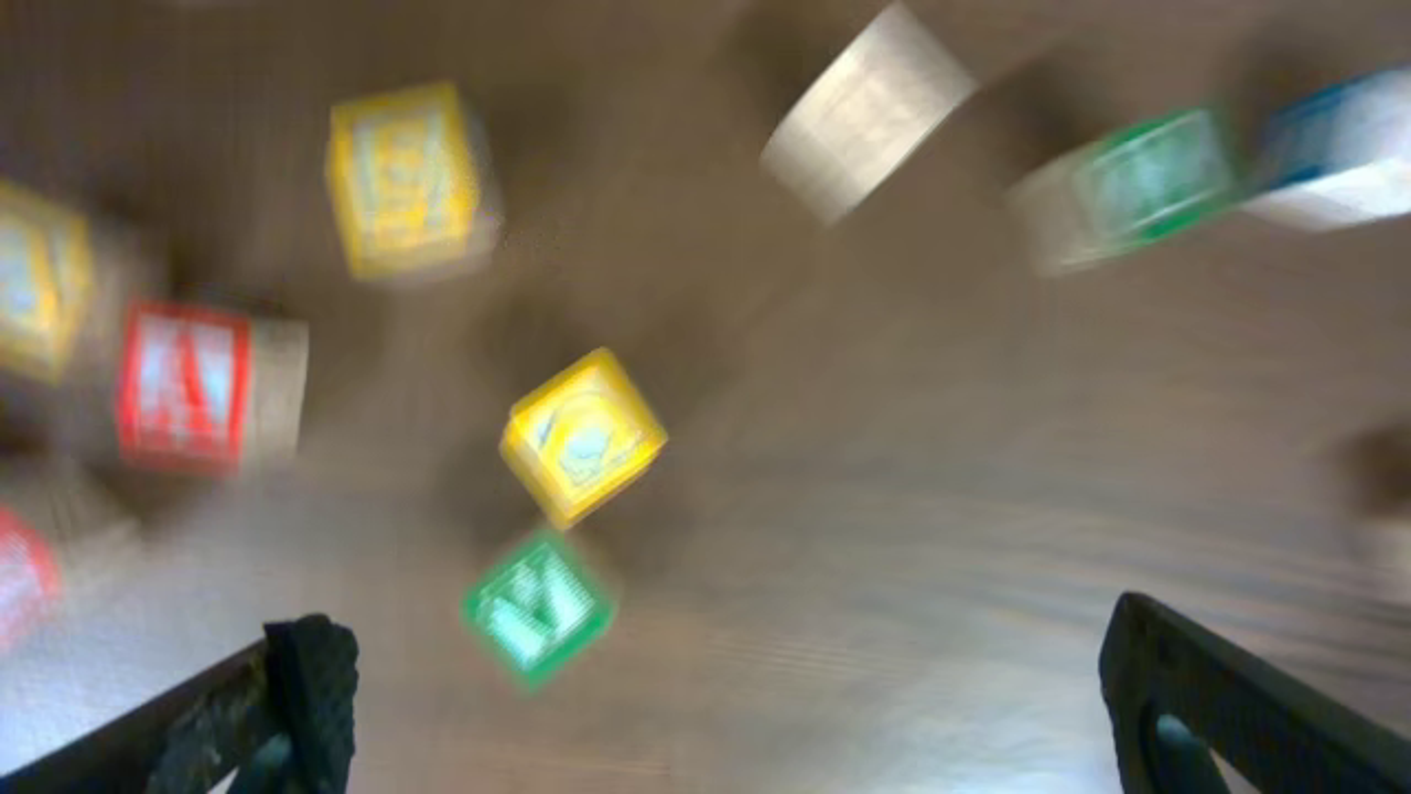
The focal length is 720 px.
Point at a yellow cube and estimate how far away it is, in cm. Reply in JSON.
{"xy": [585, 437], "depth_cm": 18.6}
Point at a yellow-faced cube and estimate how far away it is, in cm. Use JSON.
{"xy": [47, 256], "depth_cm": 17.4}
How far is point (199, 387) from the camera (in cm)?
17.8
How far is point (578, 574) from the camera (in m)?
0.19
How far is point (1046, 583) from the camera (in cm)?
22.9
